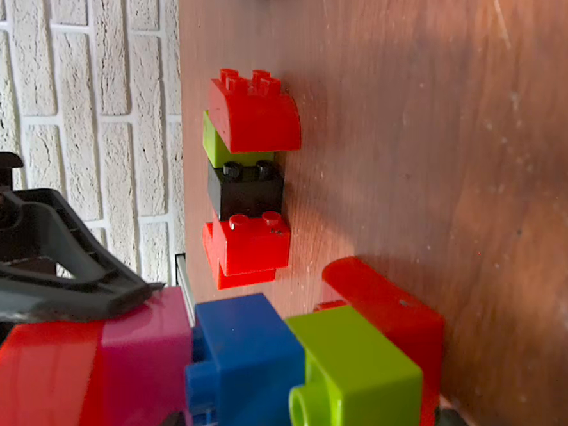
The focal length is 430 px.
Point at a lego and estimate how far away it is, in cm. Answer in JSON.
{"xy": [245, 371], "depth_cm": 9.1}
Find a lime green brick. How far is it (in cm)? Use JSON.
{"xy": [357, 401], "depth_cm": 8.4}
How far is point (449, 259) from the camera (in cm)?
10.3
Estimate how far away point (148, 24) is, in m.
0.604
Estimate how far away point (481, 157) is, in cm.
9.0
